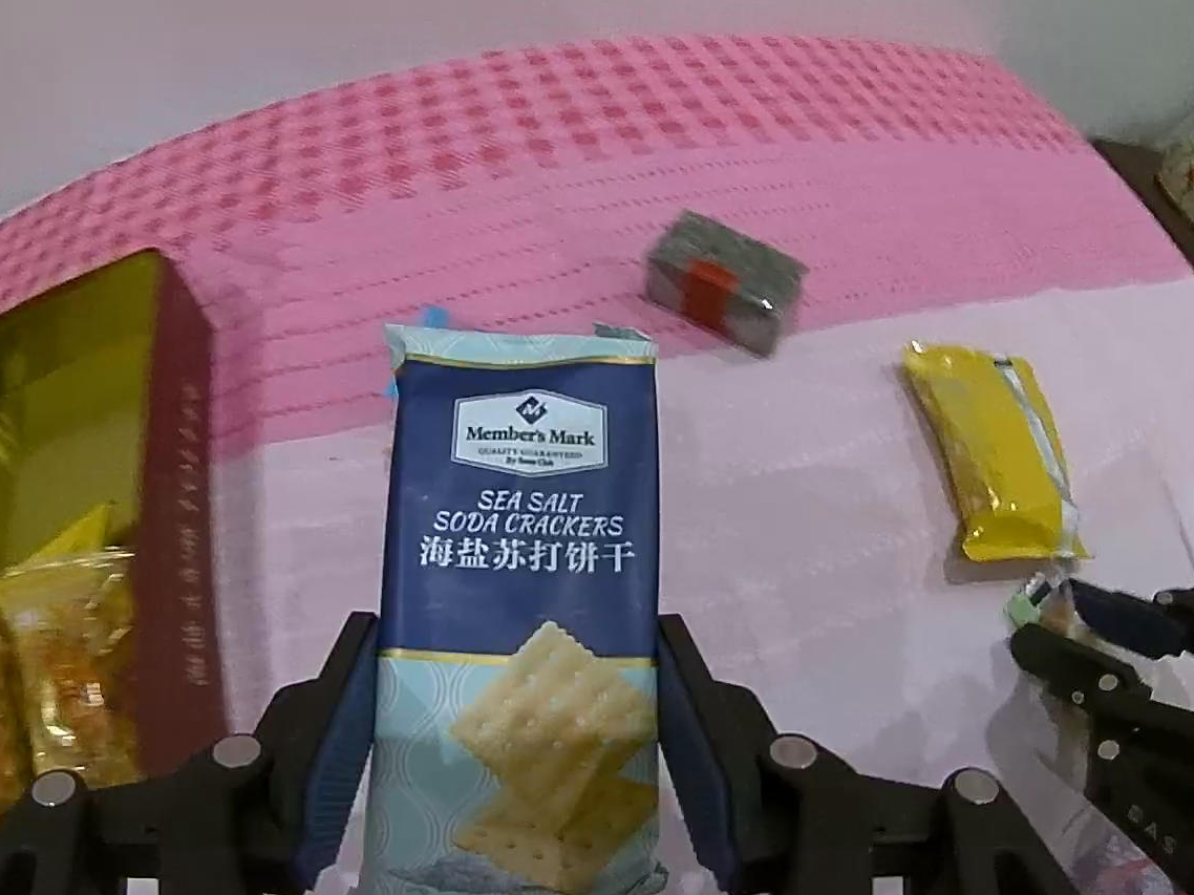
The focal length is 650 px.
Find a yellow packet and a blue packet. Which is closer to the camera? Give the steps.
Yellow packet: at (982, 400), depth ~ 20.2 cm
Blue packet: at (515, 718), depth ~ 10.4 cm
Depths: 10.4 < 20.2
Answer: blue packet
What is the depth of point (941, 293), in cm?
25.1
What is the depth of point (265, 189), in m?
0.329
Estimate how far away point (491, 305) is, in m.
0.264
